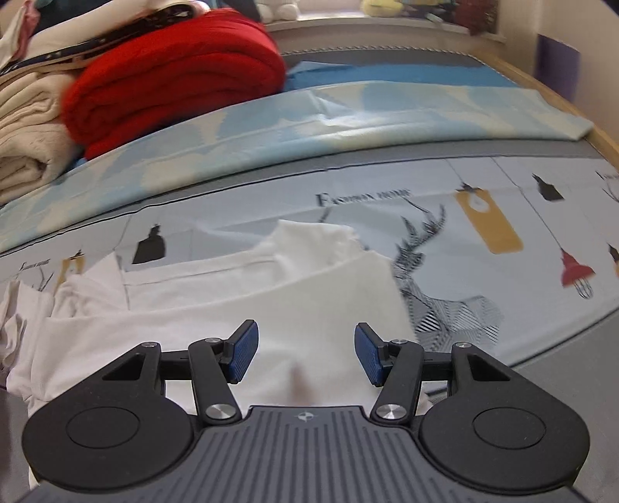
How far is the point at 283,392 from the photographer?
0.208 metres

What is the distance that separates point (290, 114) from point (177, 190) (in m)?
0.256

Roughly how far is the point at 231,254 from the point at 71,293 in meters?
0.230

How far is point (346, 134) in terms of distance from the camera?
0.424m

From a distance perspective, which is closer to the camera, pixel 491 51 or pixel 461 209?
pixel 461 209

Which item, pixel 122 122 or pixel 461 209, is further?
pixel 122 122

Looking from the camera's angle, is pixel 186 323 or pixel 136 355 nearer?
pixel 136 355

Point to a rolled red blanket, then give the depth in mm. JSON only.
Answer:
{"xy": [174, 77], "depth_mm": 469}

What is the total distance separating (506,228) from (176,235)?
1.355 feet

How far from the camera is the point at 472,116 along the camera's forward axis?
456 mm

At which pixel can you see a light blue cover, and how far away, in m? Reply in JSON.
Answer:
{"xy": [348, 116], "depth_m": 0.475}

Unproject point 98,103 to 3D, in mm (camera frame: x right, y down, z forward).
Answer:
(-470, -351, 454)

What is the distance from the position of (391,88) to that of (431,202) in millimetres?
373

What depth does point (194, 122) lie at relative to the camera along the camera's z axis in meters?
0.534

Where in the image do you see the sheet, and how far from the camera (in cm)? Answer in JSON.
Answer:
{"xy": [503, 232], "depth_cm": 28.9}

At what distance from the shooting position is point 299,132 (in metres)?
0.449

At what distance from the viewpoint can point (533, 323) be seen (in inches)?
8.54

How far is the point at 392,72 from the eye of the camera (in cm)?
63.5

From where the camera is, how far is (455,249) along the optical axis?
283mm

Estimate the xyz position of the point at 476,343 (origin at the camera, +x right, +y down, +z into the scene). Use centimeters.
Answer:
(14.9, 7.4, 21.8)
